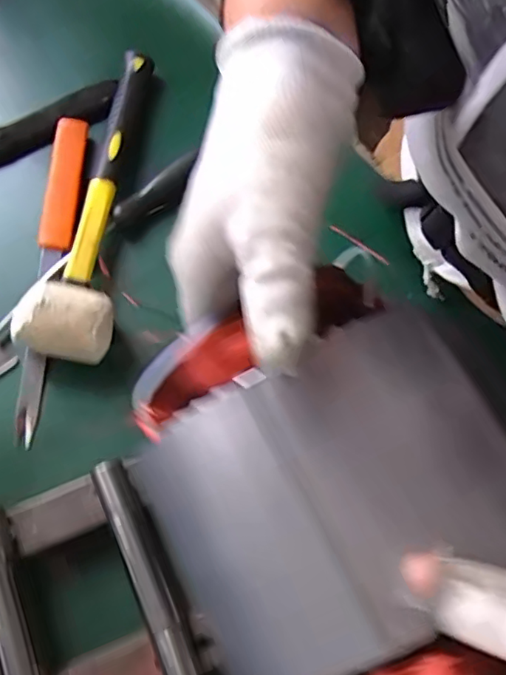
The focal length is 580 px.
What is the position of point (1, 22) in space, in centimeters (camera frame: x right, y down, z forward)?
(-24.0, -30.0, 51.1)

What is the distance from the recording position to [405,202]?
1.393 feet

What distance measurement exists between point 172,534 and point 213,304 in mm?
198

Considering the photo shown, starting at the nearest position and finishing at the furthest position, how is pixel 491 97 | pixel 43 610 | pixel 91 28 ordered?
pixel 491 97, pixel 43 610, pixel 91 28

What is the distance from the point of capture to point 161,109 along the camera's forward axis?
54.6cm

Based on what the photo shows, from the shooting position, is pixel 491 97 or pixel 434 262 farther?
pixel 434 262

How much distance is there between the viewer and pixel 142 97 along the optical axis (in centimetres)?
52.0

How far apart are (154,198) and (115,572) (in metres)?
0.287

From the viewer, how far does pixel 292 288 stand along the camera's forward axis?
192 mm

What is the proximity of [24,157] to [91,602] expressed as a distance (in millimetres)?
366

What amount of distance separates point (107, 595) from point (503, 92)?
0.373 meters

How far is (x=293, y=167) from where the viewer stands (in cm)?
18.9

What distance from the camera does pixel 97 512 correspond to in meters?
0.379

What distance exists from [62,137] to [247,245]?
1.148 ft

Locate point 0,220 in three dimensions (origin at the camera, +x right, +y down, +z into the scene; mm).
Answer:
(-234, -109, 506)

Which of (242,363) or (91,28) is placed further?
(91,28)

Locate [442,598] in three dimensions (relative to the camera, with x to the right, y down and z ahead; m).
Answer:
(0.056, 0.079, 0.188)

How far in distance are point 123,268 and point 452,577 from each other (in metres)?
0.355

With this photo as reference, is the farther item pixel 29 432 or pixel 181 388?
pixel 29 432

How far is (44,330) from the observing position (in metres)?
0.390

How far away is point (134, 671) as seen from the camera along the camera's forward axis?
36.0 cm

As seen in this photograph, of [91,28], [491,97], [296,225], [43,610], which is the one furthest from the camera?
[91,28]

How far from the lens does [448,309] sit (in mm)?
481
